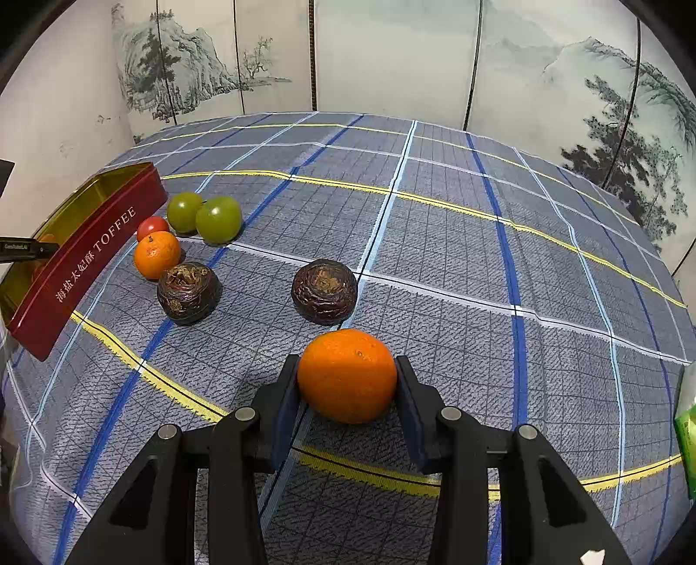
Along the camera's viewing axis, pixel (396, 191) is 0.235 metres out.
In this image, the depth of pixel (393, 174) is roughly 0.262 metres.
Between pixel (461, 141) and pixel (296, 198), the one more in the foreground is pixel (296, 198).
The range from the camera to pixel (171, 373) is 0.120 metres.
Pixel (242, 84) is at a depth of 0.848 metres.
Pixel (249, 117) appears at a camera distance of 0.488 metres.
